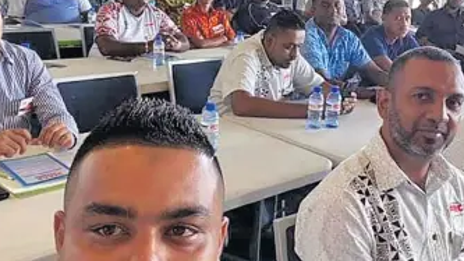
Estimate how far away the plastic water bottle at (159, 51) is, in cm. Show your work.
Edge pixels: (158, 34), (158, 66)
Physical size ~ 21.8 cm
Size in the image = 66 - 34 = 32 px
Focal length ~ 590 px
Depth = focal length * physical size / size in the image = 590 * 21.8 / 32 = 401.9 cm
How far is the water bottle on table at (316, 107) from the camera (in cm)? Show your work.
Edge pixels: (317, 85), (313, 129)
Physical size ~ 20.9 cm
Size in the image = sqrt((317 - 313)**2 + (129 - 85)**2) = 44 px
Depth = focal length * physical size / size in the image = 590 * 20.9 / 44 = 280.2 cm
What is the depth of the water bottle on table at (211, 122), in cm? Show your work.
Edge pixels: (213, 102), (213, 148)
Physical size ~ 18.6 cm
Size in the image = 148 - 102 = 46 px
Depth = focal length * physical size / size in the image = 590 * 18.6 / 46 = 238.6 cm
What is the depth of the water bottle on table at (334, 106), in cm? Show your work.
Edge pixels: (335, 85), (331, 128)
Physical size ~ 21.0 cm
Size in the image = sqrt((335 - 331)**2 + (128 - 85)**2) = 43 px
Depth = focal length * physical size / size in the image = 590 * 21.0 / 43 = 288.1 cm
